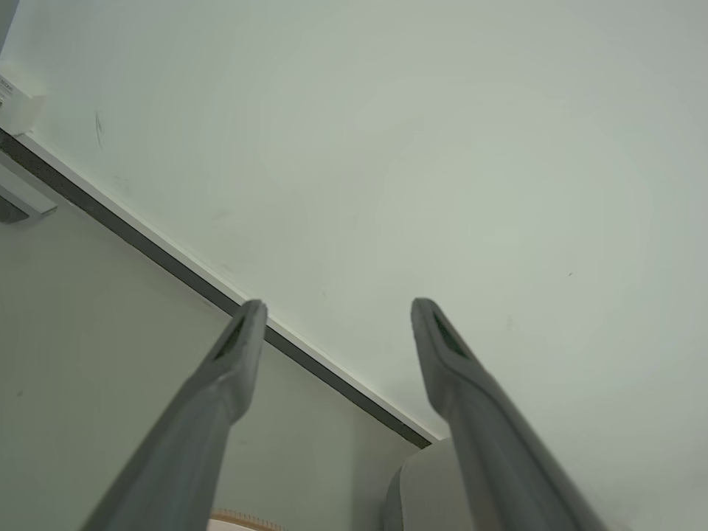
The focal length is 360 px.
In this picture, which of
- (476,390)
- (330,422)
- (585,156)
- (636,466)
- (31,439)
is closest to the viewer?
(476,390)

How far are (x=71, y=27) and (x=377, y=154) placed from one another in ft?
1.779

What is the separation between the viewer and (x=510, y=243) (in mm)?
719

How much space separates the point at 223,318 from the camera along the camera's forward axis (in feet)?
2.539

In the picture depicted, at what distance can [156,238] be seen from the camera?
69.9 cm

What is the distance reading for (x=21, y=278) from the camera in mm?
506

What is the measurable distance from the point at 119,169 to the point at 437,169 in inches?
23.13

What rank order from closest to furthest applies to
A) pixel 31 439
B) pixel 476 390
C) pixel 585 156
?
pixel 476 390 → pixel 31 439 → pixel 585 156

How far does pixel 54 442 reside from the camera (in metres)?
0.409

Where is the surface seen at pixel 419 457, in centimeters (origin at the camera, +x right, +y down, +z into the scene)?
(13.0, 38.6, 70.6)

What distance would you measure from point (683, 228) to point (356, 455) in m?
0.808

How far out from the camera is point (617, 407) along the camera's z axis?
36.11 inches

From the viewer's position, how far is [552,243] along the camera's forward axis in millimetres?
718

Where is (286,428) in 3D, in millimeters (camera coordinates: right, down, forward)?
(-138, 332, 706)

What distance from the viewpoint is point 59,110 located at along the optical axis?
596mm

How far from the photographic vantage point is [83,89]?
583 millimetres

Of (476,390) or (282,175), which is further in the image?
(282,175)

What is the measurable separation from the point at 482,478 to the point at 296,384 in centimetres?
80.2

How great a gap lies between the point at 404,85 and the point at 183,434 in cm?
62.9

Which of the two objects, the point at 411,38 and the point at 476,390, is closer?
the point at 476,390

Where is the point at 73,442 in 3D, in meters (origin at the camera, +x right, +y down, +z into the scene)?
(-0.370, 0.233, 0.426)

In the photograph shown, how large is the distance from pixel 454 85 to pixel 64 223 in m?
0.735

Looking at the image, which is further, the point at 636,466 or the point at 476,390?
the point at 636,466
